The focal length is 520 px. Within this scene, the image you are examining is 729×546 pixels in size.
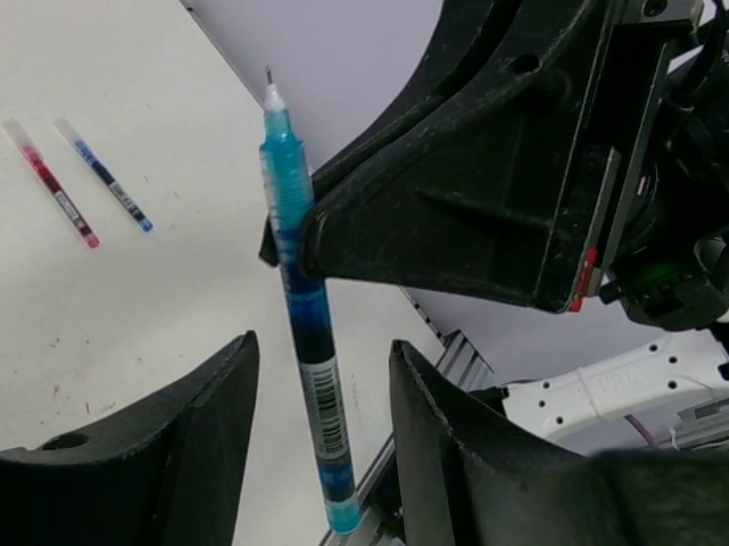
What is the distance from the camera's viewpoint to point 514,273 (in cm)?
15.5

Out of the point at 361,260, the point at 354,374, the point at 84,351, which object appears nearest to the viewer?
the point at 361,260

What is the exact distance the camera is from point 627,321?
29.41 inches

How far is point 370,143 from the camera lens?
0.13 meters

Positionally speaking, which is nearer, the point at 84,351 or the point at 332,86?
the point at 84,351

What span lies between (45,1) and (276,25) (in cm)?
33.0

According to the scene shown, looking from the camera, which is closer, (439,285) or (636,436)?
(439,285)

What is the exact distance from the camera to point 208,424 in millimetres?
91

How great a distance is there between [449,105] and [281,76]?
0.77 meters

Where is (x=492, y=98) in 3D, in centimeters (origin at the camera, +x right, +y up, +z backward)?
(3.2, 4.4, -13.3)

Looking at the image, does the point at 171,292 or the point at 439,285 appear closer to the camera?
the point at 439,285

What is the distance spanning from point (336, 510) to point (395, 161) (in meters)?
0.10

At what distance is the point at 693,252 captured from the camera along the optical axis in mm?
244

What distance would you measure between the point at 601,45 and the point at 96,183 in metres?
0.49

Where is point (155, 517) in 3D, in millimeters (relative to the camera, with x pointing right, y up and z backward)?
(-28, -32, -66)

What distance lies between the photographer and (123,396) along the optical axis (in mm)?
417

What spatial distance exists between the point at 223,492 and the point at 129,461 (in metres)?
0.05

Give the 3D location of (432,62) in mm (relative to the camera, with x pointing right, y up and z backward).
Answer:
(20, 62, -156)

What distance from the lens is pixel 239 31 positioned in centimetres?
84.0

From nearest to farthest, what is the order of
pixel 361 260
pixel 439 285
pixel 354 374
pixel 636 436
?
pixel 361 260, pixel 439 285, pixel 354 374, pixel 636 436

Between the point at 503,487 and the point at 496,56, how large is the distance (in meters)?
0.13

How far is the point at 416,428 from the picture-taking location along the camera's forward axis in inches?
4.00

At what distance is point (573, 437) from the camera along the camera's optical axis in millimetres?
842
